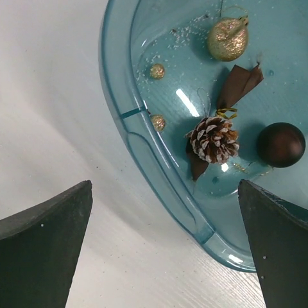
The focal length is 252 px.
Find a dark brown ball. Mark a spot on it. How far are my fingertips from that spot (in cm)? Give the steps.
Where the fingertips would meet: at (164, 186), depth ≈ 14.9 cm
Dark brown ball: at (280, 144), depth ≈ 24.5 cm
Ahead = object depth − fingertip depth = 24.5 − 14.9 = 9.6 cm
Right of the fingertips ≈ 11.3 cm
Down from the fingertips ≈ -2.9 cm
Straight-line distance = √(ahead² + right² + down²) = √(9.6² + 11.3² + (-2.9)²) = 15.1 cm
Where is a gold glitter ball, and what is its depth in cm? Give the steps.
Location: (228, 39)
Edge pixels: (206, 40), (246, 38)
Apparent size = √((246 − 206)² + (40 − 38)²) = 40 px
True size ≈ 3.7 cm
Depth = focal length × true size ÷ apparent size = 252 × 3.7 ÷ 40 = 23.3 cm
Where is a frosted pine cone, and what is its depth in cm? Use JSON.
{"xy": [214, 139], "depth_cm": 21.7}
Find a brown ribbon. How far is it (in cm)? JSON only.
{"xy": [240, 83], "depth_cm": 24.7}
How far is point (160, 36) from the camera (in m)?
0.230
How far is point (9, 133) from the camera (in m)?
0.197
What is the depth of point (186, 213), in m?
0.172
